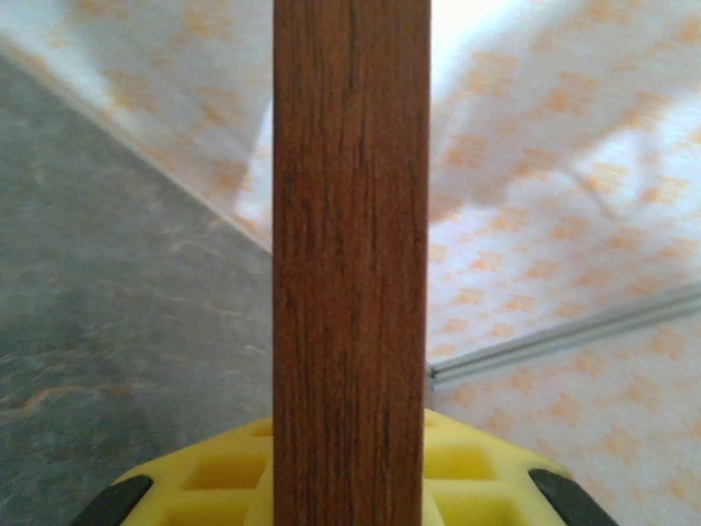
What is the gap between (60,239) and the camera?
37.0 cm

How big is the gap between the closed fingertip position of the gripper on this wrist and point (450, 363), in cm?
87.8

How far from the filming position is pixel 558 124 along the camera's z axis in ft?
1.586

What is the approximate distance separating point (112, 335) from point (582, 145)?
54.0 cm

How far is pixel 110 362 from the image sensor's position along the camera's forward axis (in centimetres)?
36.3

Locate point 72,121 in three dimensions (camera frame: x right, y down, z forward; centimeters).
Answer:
(-27.0, -14.2, 42.4)

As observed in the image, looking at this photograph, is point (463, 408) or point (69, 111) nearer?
point (69, 111)

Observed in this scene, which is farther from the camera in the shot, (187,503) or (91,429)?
(91,429)

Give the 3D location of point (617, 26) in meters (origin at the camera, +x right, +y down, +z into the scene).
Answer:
(0.257, -0.224, 0.403)

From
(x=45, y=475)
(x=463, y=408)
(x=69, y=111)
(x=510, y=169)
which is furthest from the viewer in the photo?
(x=463, y=408)

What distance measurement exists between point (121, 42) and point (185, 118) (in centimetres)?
9.2

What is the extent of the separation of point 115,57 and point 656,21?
519mm

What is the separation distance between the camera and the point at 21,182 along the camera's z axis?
360mm

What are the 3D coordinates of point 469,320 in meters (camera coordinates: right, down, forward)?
(0.233, 0.106, 0.806)

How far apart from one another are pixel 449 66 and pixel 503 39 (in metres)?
0.054

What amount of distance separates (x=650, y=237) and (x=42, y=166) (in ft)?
2.486

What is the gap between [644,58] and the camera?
1.397 ft

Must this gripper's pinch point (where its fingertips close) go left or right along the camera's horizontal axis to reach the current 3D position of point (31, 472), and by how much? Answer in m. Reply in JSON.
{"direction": "left", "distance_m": 0.215}

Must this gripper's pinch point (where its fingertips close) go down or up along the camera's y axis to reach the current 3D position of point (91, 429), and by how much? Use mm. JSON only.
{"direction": "down", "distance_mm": 94}

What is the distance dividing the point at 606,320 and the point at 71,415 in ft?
2.673

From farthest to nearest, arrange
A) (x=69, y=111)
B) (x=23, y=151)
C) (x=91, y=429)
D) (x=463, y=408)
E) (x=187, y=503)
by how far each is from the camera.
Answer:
(x=463, y=408), (x=69, y=111), (x=23, y=151), (x=91, y=429), (x=187, y=503)

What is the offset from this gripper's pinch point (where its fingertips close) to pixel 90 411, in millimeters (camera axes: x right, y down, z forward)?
(-202, 81, 242)

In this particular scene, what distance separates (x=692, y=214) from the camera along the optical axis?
58.7 cm

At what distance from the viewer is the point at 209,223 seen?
52.8cm

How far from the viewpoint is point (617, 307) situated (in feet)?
2.504

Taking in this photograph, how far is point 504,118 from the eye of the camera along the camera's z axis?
0.479m

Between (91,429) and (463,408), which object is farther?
(463,408)
